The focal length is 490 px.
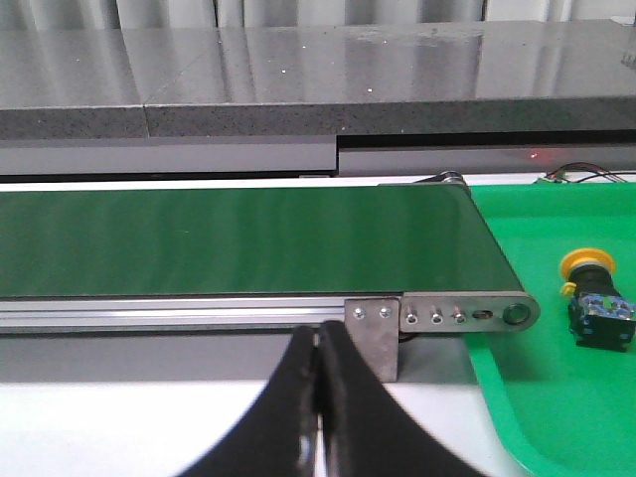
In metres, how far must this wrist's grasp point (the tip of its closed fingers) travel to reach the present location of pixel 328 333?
0.01

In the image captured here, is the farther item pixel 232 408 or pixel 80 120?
pixel 80 120

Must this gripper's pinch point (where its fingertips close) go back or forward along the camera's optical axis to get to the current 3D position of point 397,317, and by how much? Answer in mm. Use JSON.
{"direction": "forward", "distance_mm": 181}

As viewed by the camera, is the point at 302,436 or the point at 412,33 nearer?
the point at 302,436

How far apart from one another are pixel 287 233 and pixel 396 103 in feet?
0.88

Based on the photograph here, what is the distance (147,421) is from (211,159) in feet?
1.20

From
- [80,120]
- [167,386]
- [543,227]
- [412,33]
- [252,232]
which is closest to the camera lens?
[167,386]

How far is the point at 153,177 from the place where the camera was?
0.62 m

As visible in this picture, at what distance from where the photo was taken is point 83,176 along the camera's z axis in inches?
24.47

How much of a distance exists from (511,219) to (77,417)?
0.42m

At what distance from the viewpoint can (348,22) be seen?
112.4 cm

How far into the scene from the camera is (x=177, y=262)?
32.7 centimetres

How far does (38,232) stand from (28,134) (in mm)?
275

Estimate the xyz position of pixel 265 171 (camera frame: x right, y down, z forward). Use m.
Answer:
(-0.062, -0.070, 0.615)

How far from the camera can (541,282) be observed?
0.41 meters

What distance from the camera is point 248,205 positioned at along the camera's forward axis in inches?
15.64

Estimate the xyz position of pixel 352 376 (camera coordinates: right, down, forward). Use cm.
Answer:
(0.7, 2.6, 8.7)

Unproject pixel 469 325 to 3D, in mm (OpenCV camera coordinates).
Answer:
(94, 60, 297)

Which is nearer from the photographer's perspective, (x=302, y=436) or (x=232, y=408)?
(x=302, y=436)

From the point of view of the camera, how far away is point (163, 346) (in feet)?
1.18

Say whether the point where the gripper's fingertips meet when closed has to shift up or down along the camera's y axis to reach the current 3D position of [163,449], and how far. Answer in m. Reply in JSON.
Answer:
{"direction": "down", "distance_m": 0.097}

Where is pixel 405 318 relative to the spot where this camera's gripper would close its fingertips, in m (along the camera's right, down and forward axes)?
(0.051, 0.023, 0.176)

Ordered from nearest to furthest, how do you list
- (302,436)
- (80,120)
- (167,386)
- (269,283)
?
(302,436) → (269,283) → (167,386) → (80,120)

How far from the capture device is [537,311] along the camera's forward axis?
0.29m

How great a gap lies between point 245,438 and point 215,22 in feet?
3.85

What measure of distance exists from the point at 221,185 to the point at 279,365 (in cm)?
52.3

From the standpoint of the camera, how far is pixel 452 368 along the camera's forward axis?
335mm
